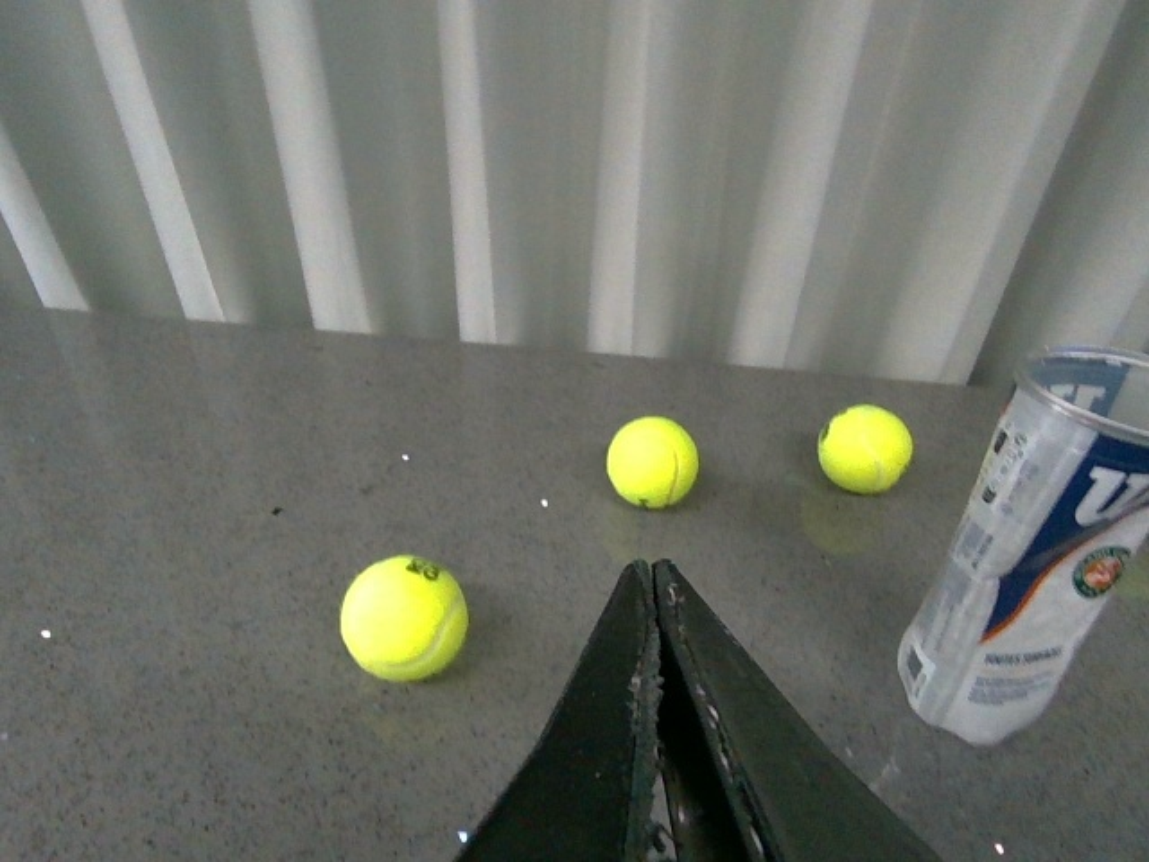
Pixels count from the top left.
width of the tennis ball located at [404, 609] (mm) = 66
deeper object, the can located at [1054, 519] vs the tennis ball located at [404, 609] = tennis ball
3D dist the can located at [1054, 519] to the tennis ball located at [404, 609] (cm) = 30.5
